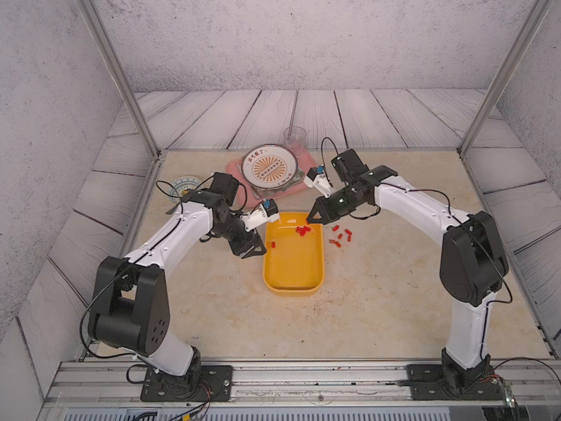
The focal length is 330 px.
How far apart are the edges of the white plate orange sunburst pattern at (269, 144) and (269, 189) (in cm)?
17.8
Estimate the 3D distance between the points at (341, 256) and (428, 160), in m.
0.531
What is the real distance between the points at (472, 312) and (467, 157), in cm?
86.5
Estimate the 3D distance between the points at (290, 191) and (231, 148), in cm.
32.5
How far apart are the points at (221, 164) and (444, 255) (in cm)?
86.5
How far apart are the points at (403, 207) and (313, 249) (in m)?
0.412
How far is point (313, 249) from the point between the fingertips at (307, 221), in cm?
12.4
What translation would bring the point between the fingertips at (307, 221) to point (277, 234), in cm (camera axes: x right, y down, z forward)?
-8.7, 5.9, 12.0
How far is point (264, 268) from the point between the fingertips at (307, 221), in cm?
17.0
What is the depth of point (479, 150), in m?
1.197
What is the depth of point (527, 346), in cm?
80.9
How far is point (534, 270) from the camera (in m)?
0.922
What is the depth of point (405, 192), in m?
0.621
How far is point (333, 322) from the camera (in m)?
0.841
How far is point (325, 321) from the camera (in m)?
0.842
